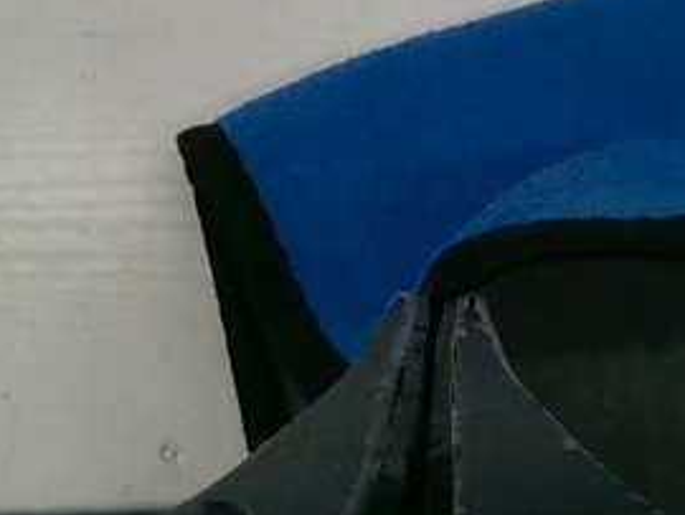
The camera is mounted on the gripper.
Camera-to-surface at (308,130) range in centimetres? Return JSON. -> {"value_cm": 21.7}
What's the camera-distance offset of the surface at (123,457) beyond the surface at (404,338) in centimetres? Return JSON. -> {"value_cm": 10.0}
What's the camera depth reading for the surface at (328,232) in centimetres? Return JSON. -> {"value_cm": 21.2}
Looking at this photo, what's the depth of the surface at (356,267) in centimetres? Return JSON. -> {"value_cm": 21.0}
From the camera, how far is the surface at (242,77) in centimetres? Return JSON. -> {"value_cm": 23.4}
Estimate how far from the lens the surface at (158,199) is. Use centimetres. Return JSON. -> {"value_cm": 23.1}
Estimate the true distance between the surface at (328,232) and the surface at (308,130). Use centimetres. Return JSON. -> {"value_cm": 2.3}
